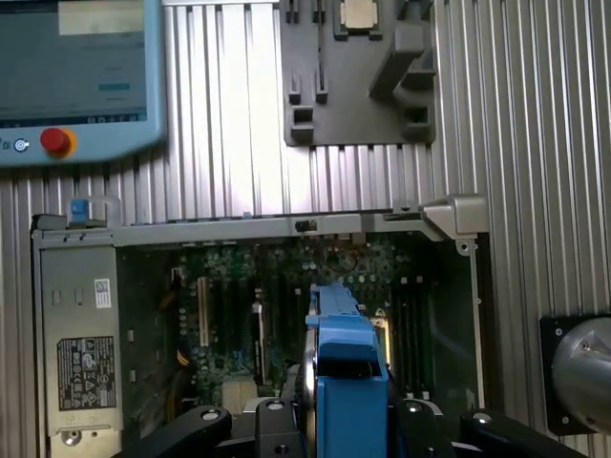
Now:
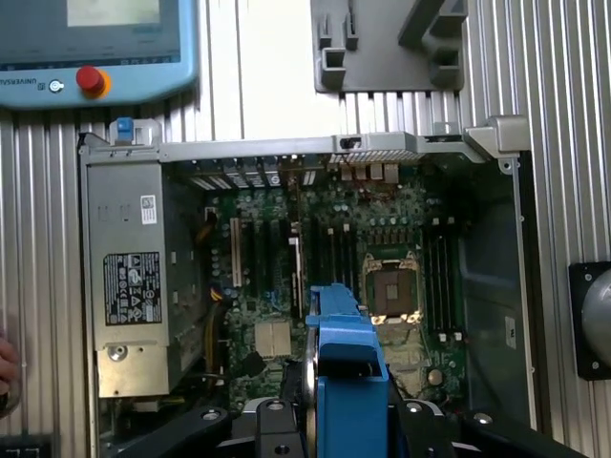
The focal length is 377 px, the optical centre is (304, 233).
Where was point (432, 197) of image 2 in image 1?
[402, 253]
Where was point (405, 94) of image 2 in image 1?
[376, 147]
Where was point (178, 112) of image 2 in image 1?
[147, 166]
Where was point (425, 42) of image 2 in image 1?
[396, 94]
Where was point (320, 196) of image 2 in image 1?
[289, 253]
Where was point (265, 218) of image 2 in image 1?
[234, 276]
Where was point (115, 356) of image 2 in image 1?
[69, 440]
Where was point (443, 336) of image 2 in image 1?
[410, 395]
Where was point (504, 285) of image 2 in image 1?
[464, 355]
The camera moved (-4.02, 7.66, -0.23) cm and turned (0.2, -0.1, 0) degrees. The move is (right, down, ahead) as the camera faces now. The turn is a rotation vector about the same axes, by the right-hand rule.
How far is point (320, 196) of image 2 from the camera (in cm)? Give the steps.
Same point in image 1: (289, 253)
Lens distortion: small
Without the rotation = (289, 253) rotated by (-0.2, 0.1, 0) degrees = (290, 254)
Disparity in y = 254 − 196 = 58 px
Pixels from centre = 254 − 233 = 21 px
Depth = (focal length × move down − pixels from centre × move ahead) ÷ disparity = (377 × 7.66 − 21 × (-0.23)) ÷ 58 = (2887.82 − (-4.83)) ÷ 58 = 2892.65 ÷ 58 = 49.9 cm
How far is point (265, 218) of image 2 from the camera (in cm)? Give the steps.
Same point in image 1: (234, 276)
Lens distortion: small
Without the rotation = (234, 276) rotated by (-0.2, 0.1, 0) degrees = (235, 277)
Disparity in y = 277 − 218 = 59 px
Pixels from centre = 277 − 233 = 44 px
Depth = (focal length × move down − pixels from centre × move ahead) ÷ disparity = (377 × 7.66 − 44 × (-0.23)) ÷ 59 = (2887.82 − (-10.12)) ÷ 59 = 2897.94 ÷ 59 = 49.1 cm
